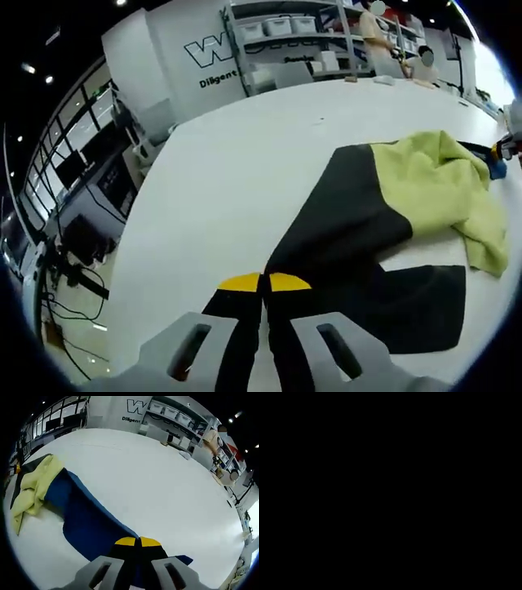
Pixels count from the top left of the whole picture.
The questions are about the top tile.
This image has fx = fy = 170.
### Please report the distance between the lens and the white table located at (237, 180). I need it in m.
0.270 meters.

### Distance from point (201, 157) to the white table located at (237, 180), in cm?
16.4 centimeters.

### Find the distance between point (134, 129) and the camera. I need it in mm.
1635 millimeters.

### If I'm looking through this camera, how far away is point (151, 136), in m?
1.681 meters.

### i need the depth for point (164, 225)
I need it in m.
0.237 meters.

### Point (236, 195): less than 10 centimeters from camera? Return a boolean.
False

